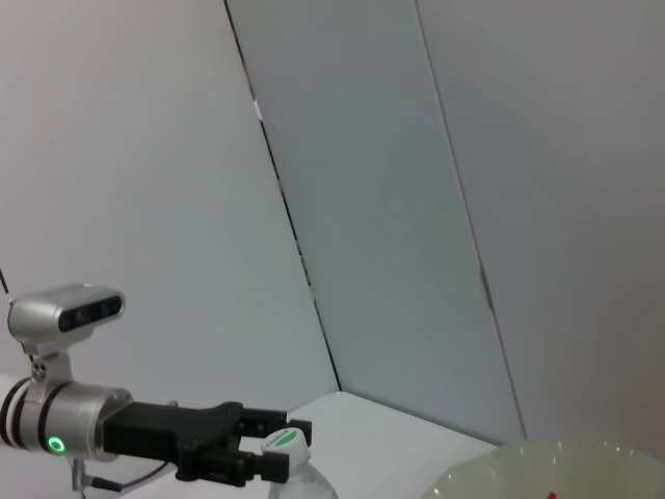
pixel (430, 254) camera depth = 0.724 metres
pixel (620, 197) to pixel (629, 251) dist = 0.045 metres
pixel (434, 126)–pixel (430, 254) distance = 0.151 metres
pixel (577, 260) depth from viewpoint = 0.558 metres
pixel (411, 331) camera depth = 0.804 metres
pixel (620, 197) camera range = 0.504 metres
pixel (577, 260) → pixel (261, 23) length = 0.555 metres
